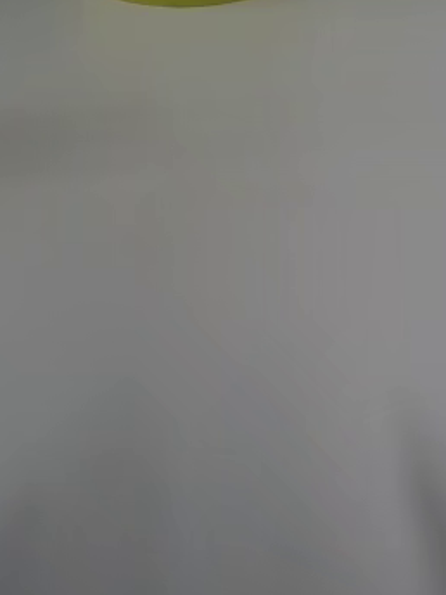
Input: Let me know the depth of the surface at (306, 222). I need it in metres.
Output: 0.281 m
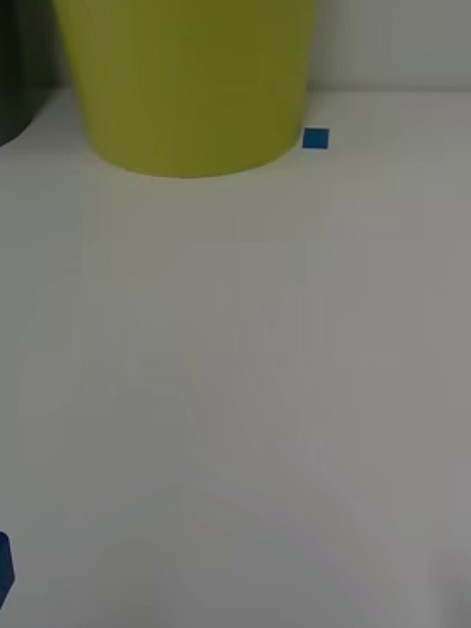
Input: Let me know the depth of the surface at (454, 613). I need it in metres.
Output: 0.202 m
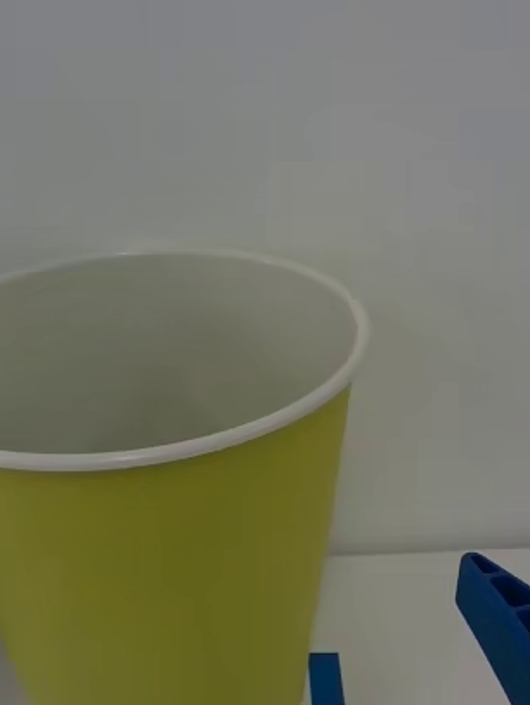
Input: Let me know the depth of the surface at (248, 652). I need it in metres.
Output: 0.280 m
